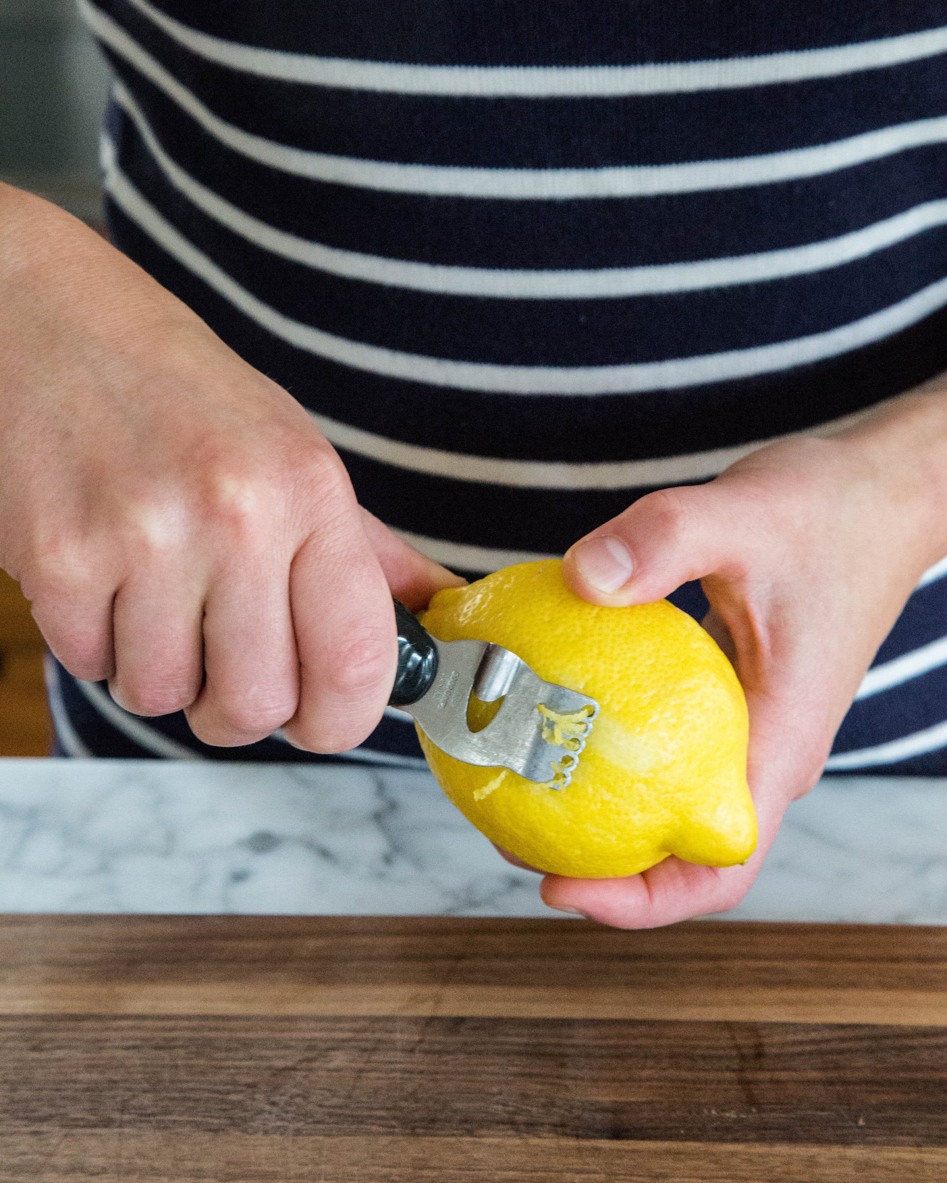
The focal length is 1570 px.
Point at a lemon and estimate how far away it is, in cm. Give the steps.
Pixel: (629, 744)
Edges: (477, 581), (723, 865)
Apparent size = sqrt((723 - 477)^2 + (865 - 581)^2) = 376 px
Actual size: about 7.9 cm
Depth = focal length * actual size / apparent size = 1570 * 7.9 / 376 = 33.0 cm
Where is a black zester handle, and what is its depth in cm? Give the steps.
Pixel: (412, 659)
Edges: (401, 603), (412, 702)
Apparent size = sqrt((412 - 401)^2 + (702 - 603)^2) = 100 px
Actual size: about 2.1 cm
Depth = focal length * actual size / apparent size = 1570 * 2.1 / 100 = 33.0 cm
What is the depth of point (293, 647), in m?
0.313
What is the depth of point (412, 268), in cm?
39.7
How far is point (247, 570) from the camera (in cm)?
29.8
